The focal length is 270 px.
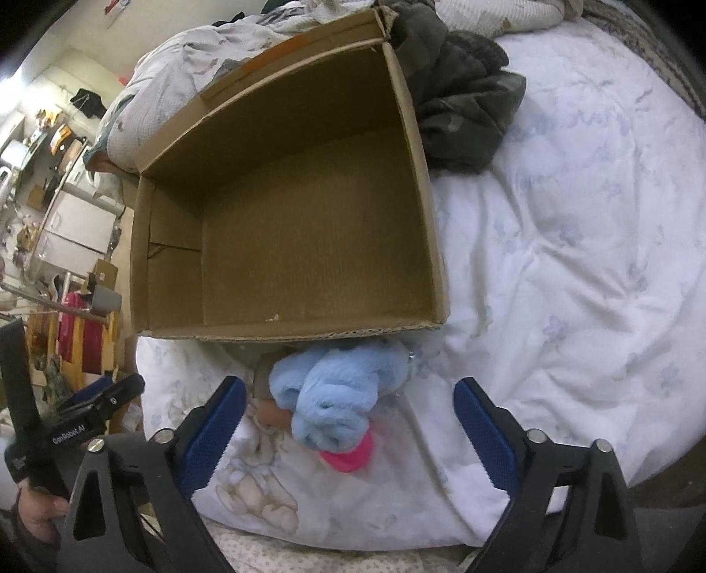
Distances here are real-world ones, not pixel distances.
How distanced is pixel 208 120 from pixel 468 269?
0.251 metres

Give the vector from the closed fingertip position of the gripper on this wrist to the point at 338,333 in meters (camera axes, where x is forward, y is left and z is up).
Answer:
(0.003, 0.007, 0.023)

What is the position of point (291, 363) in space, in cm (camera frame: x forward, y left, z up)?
(15.9, 3.6, -3.5)

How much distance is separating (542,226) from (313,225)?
0.205m

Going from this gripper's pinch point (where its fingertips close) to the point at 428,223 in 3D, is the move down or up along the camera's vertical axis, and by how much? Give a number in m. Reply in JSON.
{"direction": "up", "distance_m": 0.073}

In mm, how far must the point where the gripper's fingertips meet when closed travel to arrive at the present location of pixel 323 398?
18

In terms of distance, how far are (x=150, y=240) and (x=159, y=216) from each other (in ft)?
0.109

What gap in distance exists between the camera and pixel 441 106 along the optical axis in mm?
178

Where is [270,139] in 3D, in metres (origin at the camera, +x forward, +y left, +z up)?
(0.218, 0.077, 0.160)

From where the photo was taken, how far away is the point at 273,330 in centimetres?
17.5

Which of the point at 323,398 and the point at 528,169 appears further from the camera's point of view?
the point at 528,169

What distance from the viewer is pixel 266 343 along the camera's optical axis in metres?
0.244

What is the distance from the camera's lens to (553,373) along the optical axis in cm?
15.4

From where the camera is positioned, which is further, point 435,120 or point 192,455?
point 435,120

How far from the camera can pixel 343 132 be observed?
22.0 centimetres

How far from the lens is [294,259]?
0.823 ft

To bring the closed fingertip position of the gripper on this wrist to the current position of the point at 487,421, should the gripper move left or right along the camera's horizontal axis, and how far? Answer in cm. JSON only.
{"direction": "right", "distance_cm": 4.5}

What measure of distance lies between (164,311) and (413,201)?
0.912ft

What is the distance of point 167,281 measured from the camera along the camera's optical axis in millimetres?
255

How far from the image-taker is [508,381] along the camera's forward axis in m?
0.164

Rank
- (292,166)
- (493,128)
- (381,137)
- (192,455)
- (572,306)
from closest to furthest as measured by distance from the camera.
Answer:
(192,455), (572,306), (493,128), (381,137), (292,166)

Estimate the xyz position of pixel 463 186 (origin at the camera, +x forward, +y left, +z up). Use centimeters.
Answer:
(21.7, -10.3, 11.0)

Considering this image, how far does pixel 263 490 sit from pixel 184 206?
336 mm

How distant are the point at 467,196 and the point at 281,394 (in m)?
0.220

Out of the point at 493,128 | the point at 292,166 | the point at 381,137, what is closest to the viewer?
the point at 493,128

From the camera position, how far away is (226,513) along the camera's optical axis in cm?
22.4
